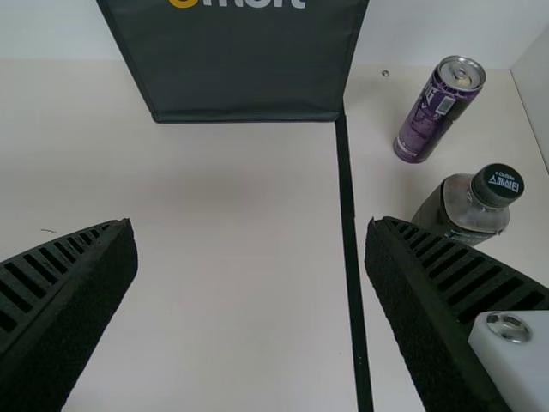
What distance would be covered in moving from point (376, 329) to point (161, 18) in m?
0.442

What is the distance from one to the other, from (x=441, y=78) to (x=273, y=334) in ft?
1.171

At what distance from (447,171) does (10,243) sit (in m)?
0.623

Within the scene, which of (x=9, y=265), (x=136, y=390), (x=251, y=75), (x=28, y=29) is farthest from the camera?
(x=28, y=29)

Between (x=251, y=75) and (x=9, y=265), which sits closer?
(x=9, y=265)

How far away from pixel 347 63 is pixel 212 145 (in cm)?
22.7

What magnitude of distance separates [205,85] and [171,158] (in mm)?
118

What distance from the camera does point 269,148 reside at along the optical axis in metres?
0.514

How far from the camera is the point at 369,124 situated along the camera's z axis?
0.538 meters

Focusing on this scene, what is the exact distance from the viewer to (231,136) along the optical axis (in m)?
0.523

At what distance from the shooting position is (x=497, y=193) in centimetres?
30.4

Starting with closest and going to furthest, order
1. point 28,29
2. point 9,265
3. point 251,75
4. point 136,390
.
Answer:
1. point 9,265
2. point 136,390
3. point 251,75
4. point 28,29

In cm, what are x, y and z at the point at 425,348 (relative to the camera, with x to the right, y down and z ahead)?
(3.2, 3.1, 7.2)

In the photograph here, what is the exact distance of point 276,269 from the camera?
0.437m

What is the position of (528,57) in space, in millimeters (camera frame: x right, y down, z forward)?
(423, -247, 556)

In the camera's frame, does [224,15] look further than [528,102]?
No

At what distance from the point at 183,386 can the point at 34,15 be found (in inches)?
22.80

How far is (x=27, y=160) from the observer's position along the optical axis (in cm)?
49.9

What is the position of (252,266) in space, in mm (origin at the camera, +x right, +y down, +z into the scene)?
(-29, 79, 438)

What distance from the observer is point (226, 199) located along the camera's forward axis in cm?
47.8

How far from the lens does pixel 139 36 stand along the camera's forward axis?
39.5 centimetres

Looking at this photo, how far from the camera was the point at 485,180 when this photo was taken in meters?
0.309

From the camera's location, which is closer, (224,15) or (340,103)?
(224,15)
